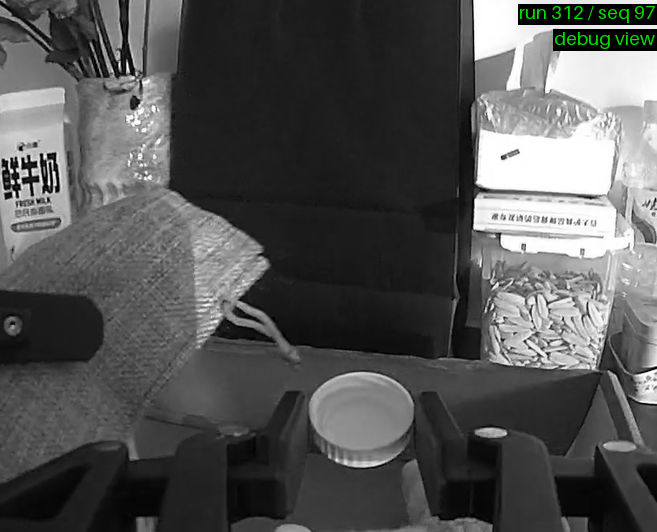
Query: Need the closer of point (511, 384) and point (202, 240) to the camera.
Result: Point (202, 240).
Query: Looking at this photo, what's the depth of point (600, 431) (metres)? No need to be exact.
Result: 0.28 m.
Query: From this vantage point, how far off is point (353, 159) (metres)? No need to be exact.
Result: 0.46 m.
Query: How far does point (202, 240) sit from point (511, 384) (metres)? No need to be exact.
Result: 0.20 m.
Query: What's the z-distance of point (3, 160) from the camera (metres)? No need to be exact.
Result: 0.49 m.
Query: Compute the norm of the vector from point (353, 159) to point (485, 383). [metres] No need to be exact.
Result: 0.21 m.
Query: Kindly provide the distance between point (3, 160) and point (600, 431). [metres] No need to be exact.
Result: 0.53 m.
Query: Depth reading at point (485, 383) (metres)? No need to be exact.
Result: 0.32 m.
